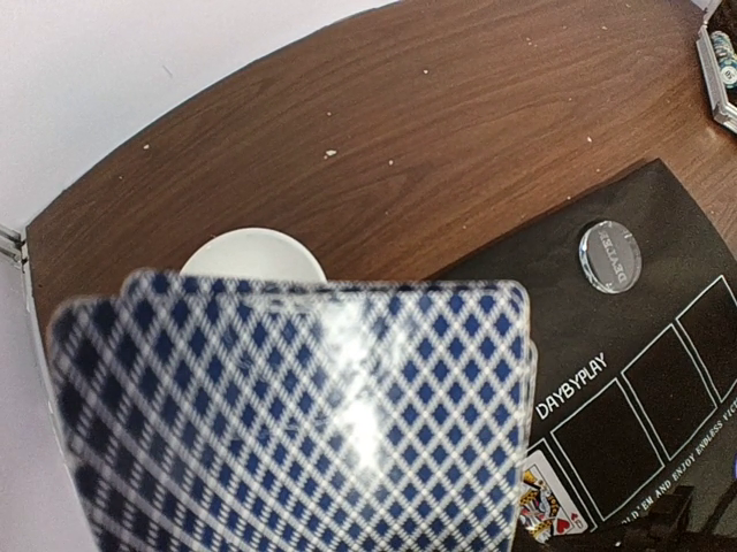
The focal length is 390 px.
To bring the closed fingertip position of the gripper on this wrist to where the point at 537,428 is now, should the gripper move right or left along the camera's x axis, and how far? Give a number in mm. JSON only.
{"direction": "right", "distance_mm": 114}

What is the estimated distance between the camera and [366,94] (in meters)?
0.35

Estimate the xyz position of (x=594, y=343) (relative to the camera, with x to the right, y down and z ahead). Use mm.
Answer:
(168, 44, 269)

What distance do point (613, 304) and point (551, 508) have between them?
0.551ft

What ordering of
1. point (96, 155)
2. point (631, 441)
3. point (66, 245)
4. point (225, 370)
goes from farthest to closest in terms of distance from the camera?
point (96, 155) > point (66, 245) > point (631, 441) > point (225, 370)

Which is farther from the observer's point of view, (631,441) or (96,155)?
(96,155)

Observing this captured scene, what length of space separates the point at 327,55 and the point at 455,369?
0.42 metres

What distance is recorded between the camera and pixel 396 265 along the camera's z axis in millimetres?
298

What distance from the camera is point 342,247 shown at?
30.4cm

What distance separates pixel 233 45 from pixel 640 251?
0.46m

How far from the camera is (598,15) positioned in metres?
0.39

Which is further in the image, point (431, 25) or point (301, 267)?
point (431, 25)

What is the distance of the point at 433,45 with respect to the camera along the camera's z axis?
366 millimetres

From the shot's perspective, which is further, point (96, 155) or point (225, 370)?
point (96, 155)

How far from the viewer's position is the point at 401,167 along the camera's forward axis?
1.057ft

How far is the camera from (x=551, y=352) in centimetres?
26.8

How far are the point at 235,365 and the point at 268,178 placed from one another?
0.31 m

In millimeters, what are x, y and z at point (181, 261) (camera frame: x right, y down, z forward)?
(-174, -22, 309)

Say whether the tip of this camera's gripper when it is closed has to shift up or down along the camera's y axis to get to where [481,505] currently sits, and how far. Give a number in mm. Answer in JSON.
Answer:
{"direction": "up", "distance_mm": 17}

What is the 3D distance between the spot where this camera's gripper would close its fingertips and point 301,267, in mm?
182

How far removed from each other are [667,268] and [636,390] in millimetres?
113

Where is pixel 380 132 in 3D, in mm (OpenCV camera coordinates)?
(1, -140, 334)

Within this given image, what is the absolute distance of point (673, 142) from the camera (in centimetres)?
32.3

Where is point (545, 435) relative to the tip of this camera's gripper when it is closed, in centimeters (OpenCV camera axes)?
(12.1, 5.7, 15.9)

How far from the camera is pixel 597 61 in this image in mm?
357

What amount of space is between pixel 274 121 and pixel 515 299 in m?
0.36

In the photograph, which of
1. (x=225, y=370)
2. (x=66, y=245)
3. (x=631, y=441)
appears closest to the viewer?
(x=225, y=370)
